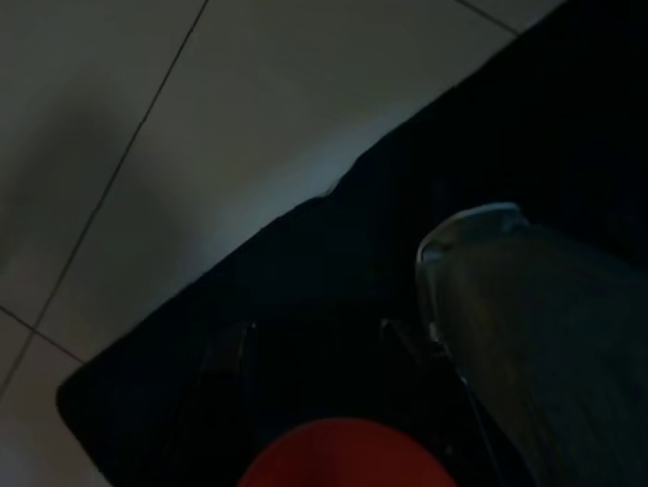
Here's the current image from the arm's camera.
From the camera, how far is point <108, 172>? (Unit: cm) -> roughly 56.9cm
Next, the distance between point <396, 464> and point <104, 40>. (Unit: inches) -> roughly 23.1in
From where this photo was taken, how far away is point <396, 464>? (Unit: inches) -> roughly 2.6in
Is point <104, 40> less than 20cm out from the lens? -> no
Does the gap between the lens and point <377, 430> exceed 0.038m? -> yes
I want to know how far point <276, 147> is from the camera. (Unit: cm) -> roughly 55.2cm
